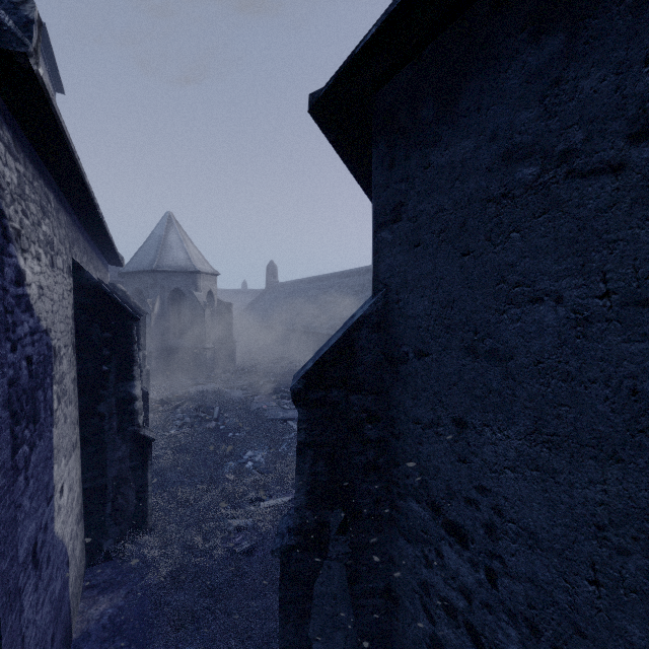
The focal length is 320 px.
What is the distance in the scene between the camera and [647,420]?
1.79 meters

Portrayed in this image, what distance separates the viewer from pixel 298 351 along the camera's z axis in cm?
3155

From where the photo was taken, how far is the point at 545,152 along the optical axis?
2186 millimetres

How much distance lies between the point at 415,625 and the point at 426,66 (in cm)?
559

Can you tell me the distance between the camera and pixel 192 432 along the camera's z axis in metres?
12.1

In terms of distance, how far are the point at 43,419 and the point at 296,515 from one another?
3204 millimetres

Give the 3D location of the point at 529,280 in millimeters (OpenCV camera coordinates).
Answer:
(1453, -312, 2297)

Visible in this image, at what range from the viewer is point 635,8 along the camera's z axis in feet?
5.82

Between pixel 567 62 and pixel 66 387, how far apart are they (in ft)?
22.7

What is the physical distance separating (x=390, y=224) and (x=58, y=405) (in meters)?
5.12

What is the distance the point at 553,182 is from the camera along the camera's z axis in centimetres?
215

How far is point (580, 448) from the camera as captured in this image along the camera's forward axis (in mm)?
2062

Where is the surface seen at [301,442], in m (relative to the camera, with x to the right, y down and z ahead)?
(-0.25, 1.30, 3.58)

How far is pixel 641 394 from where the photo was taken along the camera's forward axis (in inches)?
71.0

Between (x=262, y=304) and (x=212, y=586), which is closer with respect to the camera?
(x=212, y=586)

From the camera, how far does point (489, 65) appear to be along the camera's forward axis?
2506 millimetres

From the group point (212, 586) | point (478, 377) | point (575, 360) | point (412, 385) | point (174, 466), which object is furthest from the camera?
point (174, 466)

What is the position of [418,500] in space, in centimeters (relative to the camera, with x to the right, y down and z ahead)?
(96, 180, 331)

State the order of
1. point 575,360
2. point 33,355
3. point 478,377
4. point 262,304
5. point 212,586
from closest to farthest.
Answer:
point 575,360, point 478,377, point 33,355, point 212,586, point 262,304

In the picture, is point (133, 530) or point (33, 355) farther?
point (133, 530)

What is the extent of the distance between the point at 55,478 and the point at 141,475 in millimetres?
2578

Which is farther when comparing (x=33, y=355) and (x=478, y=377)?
(x=33, y=355)

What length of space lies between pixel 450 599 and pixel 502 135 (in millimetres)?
4004
